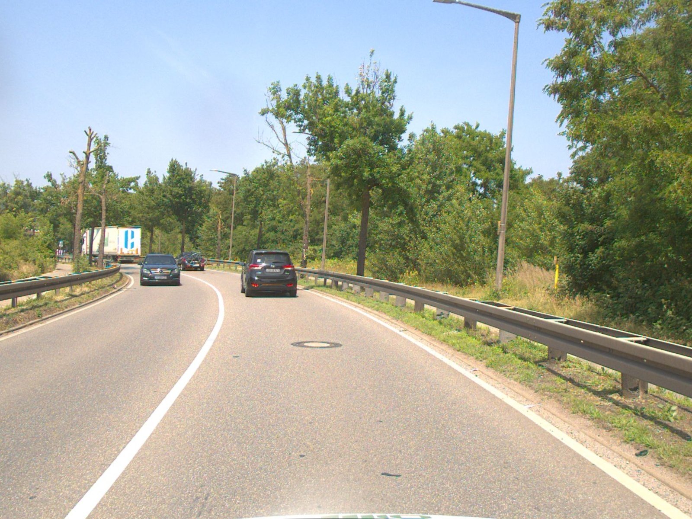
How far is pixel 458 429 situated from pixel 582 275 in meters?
11.6

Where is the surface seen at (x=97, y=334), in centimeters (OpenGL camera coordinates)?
(-462, -132, -1292)

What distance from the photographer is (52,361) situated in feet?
31.7

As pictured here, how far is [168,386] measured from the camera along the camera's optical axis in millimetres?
7912

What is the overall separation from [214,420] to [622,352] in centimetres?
392

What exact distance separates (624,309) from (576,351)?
277 inches

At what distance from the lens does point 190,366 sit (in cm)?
932

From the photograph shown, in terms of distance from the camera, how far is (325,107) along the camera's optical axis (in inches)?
1007

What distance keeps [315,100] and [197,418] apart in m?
22.0

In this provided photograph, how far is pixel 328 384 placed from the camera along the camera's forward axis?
8.09m

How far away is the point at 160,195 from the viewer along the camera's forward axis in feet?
227

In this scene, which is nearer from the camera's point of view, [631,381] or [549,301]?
[631,381]

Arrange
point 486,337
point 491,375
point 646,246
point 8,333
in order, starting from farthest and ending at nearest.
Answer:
point 646,246, point 8,333, point 486,337, point 491,375

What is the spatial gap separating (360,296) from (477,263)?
11.3 meters

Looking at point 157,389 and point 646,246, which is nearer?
point 157,389

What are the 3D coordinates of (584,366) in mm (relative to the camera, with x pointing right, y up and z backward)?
(2878, -1228, -8478)

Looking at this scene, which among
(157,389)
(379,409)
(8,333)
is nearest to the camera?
(379,409)

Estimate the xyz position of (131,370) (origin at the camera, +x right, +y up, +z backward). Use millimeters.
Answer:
(-2774, -1372, -9026)

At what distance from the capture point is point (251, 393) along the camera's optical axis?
748 centimetres

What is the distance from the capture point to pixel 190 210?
7135 centimetres

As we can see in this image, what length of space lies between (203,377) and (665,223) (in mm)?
8950

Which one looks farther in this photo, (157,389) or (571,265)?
(571,265)

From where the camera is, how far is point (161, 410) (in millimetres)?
6766
